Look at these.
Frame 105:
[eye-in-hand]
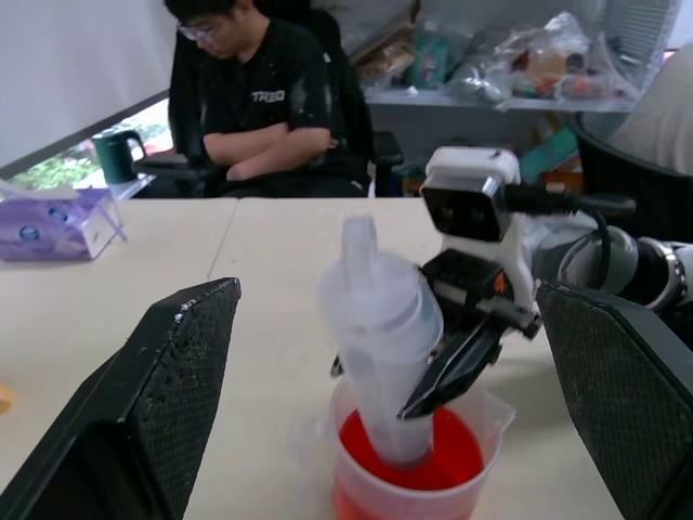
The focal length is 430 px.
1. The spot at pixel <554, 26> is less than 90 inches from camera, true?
Yep
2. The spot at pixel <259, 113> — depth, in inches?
I'd estimate 42.0 inches.
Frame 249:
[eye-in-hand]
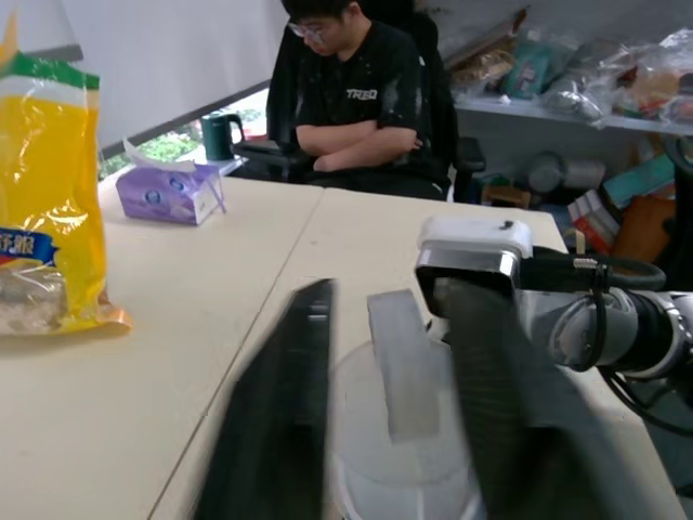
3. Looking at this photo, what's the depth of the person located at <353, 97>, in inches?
Close to 44.5 inches.
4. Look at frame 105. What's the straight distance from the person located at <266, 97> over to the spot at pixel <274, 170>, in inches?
Approximately 7.2 inches.
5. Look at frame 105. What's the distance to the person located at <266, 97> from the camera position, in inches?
Depth: 41.3 inches.
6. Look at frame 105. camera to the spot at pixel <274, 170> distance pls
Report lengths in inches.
It's about 41.8 inches away.
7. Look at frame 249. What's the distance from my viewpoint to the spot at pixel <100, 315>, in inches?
I'd say 16.0 inches.
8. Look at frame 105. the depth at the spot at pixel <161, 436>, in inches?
The spot at pixel <161, 436> sits about 2.5 inches away.
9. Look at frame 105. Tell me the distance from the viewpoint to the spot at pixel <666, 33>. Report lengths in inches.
About 50.9 inches from the camera.
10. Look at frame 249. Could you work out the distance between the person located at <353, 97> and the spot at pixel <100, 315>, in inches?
It comes to 35.8 inches.
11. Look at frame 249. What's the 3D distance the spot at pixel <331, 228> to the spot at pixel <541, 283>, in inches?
About 18.8 inches apart.
